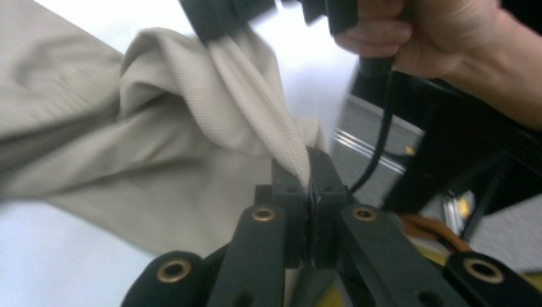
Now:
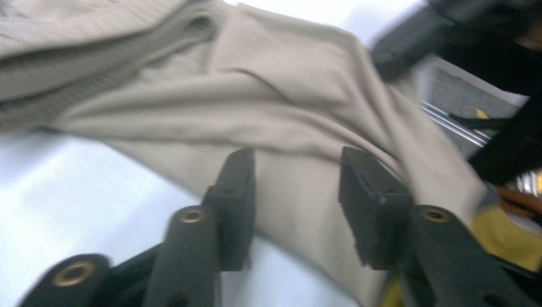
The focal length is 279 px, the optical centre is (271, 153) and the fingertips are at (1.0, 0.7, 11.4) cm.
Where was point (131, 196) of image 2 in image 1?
[72, 246]
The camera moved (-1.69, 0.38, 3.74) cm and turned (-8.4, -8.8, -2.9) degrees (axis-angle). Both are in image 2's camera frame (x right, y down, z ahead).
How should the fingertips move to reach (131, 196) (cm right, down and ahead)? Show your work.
Same point in image 1: (72, 246)
Lens distortion: small
Without the rotation = (72, 246) rotated by (8.4, 8.8, 2.9) degrees = (133, 188)
Shift in y = 188 - 196 = -8 px, too small to triangulate
Estimated depth ~ 10.1 cm
Right of the camera = (x - centre x) * depth / focal length = (131 - 271) * 10.1 / 279 = -5.1 cm
Down from the camera = (y - centre y) * depth / focal length = (196 - 153) * 10.1 / 279 = 1.6 cm
From the fingertips = (right, down, depth) - fingertips = (-5.1, 1.6, 10.1) - (1.0, 0.7, 11.4) = (-6.1, 0.9, -1.3) cm
Between the fingers? no
